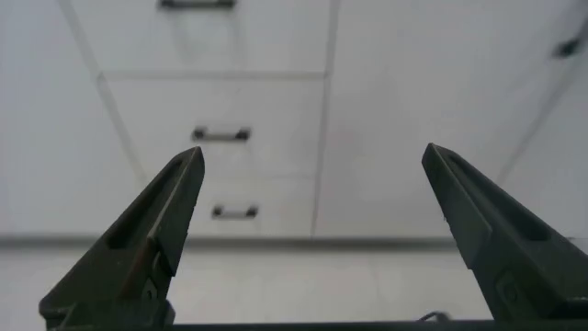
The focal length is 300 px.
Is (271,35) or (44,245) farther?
(44,245)

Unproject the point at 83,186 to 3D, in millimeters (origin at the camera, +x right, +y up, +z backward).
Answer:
(-461, -40, -648)

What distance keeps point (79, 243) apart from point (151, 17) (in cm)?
67.7

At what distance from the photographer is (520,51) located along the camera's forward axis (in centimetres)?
46.5

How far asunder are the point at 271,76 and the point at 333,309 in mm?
577

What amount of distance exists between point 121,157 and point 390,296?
0.715 meters

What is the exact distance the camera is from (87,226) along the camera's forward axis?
29.06 inches

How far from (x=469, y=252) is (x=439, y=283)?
836 millimetres

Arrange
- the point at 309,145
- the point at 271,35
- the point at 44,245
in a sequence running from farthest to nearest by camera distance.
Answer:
the point at 44,245, the point at 309,145, the point at 271,35

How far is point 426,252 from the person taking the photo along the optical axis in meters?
0.865

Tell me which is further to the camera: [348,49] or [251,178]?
[251,178]

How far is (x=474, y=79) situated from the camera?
1.629ft

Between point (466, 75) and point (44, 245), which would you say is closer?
point (466, 75)

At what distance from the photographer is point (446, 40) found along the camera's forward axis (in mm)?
454

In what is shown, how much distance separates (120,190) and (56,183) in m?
0.132

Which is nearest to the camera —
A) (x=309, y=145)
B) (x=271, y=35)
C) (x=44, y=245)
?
(x=271, y=35)

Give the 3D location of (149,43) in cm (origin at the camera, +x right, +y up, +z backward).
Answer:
(-22.2, 19.0, -45.5)

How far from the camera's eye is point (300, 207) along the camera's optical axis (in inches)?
27.56

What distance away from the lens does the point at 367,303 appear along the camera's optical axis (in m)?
0.757

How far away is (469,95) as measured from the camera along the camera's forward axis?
515 mm

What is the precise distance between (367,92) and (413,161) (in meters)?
0.194

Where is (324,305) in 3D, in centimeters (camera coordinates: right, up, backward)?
(7.6, -34.4, -74.8)

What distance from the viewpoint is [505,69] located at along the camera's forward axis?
1.591 feet
